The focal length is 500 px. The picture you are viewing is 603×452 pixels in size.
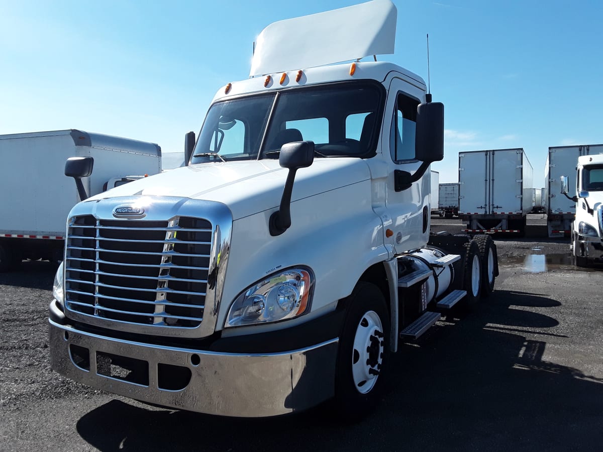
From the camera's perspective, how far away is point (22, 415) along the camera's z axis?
13.0 feet

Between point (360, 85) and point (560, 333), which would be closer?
point (360, 85)

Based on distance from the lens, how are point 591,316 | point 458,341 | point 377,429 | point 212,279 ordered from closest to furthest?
point 212,279
point 377,429
point 458,341
point 591,316

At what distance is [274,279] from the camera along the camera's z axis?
309cm

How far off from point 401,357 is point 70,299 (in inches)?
135

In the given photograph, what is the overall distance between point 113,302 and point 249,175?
1.32 meters

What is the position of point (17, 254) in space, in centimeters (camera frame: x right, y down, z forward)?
(-706, 71, 1255)

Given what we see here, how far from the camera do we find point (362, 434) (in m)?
3.61

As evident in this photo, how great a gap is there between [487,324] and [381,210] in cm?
361

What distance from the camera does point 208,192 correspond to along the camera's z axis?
332cm

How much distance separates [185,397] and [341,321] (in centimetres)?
111

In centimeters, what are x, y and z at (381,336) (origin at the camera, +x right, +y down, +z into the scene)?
(64, 88, 402)

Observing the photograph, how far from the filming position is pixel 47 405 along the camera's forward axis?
418 cm

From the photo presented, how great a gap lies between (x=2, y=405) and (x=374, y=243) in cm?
334

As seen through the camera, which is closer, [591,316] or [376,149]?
[376,149]

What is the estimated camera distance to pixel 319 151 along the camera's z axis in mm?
4398

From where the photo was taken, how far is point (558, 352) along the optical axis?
221 inches

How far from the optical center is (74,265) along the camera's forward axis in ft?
11.8

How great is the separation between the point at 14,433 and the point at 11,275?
384 inches

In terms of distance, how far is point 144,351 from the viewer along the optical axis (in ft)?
10.2

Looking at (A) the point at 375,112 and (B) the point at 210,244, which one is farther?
(A) the point at 375,112

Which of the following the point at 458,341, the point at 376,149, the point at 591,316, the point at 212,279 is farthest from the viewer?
the point at 591,316

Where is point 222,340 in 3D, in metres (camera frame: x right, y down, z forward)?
(-0.47, 0.68, 2.99)
